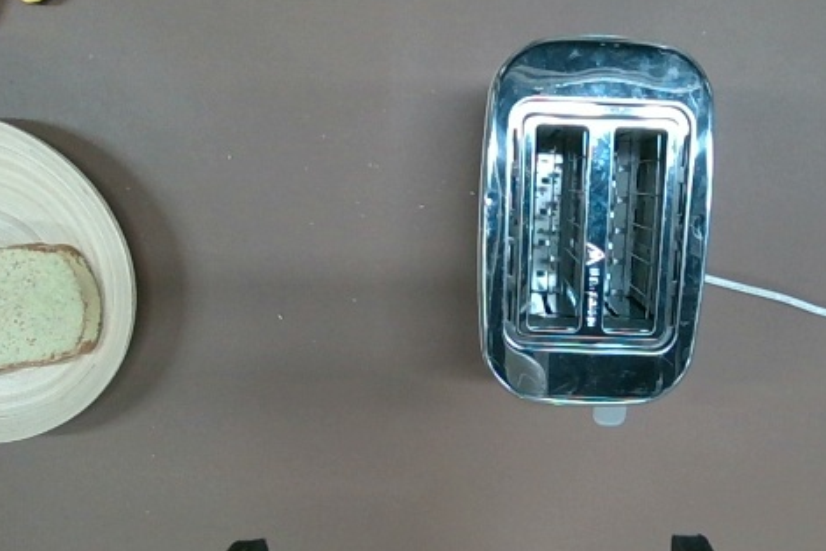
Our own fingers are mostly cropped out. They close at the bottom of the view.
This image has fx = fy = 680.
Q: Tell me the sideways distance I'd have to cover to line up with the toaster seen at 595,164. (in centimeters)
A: right 6.6
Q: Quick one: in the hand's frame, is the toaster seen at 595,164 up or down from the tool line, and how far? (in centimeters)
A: up 11.7
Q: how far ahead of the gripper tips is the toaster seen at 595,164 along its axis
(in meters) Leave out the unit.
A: 0.299
